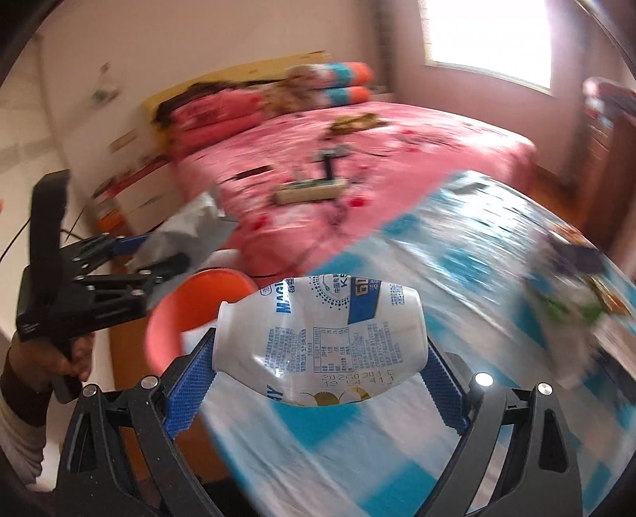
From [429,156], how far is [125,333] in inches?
64.72

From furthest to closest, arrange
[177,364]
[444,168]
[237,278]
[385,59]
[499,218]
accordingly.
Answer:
[385,59] → [444,168] → [237,278] → [499,218] → [177,364]

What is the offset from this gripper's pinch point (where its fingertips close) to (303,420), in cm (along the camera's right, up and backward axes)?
(-1.4, -9.1, -4.0)

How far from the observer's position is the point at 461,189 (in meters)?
0.36

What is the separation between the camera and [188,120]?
3.907 feet

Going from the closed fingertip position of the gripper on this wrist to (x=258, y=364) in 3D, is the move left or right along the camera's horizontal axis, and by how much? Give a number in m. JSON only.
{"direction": "left", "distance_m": 0.026}

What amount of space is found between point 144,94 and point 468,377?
2.37 m

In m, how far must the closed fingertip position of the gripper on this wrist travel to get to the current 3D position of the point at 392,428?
0.11

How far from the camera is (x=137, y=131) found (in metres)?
1.38

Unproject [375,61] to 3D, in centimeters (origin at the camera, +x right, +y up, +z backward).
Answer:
(68.2, 249.0, -219.3)

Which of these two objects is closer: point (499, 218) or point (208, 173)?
point (499, 218)

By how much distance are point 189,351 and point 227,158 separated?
1.08 meters

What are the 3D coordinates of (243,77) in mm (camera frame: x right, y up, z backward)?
(-675, 1642, -1624)

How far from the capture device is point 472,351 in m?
0.19

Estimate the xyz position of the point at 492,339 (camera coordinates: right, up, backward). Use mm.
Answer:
(169, -74, -189)

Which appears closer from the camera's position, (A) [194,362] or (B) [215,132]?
(A) [194,362]

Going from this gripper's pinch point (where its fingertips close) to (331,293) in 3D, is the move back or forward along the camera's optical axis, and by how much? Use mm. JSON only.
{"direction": "back", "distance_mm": 23}

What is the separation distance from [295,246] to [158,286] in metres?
0.32

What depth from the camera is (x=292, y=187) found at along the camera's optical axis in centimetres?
62.0

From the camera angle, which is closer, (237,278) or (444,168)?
(237,278)

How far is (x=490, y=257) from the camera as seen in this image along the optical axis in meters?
0.26

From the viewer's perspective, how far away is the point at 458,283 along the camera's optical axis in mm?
241

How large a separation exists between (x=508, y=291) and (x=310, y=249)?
13.37 inches

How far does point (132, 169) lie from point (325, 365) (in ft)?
7.54

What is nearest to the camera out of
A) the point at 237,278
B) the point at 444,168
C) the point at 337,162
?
the point at 237,278

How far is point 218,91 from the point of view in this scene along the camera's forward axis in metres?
1.30

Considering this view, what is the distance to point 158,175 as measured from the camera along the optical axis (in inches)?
54.93
